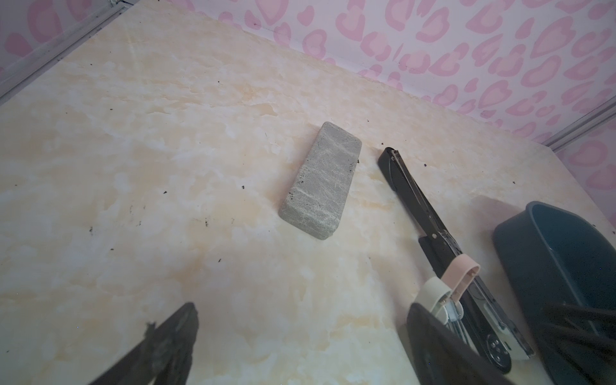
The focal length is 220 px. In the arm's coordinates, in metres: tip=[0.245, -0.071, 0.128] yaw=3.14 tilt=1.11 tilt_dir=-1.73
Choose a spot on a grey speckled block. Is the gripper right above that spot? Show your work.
Grey speckled block: pixel (313, 205)
Spot straight below the gripper: (254, 337)
Error right in the image ≈ 0.046 m
Error up in the image ≈ 0.113 m
Image right, in the arm's axes = (cos(yaw), sin(yaw)) = (cos(3.14), sin(3.14)) = (-1.000, 0.002)
Image up, in the arm's axes = (-sin(yaw), cos(yaw)) = (-0.002, -1.000)
Move = error right * image right + error up * image up = 0.046 * (-1.000, 0.002) + 0.113 * (-0.002, -1.000) = (-0.046, -0.113) m
New position = tip + move = (0.245, -0.071) + (-0.046, -0.113) = (0.199, -0.184) m
Distance to move = sqrt((-0.046)^2 + (-0.113)^2) = 0.122 m
Lined up (within 0.02 m)? 0.122 >= 0.02, so no
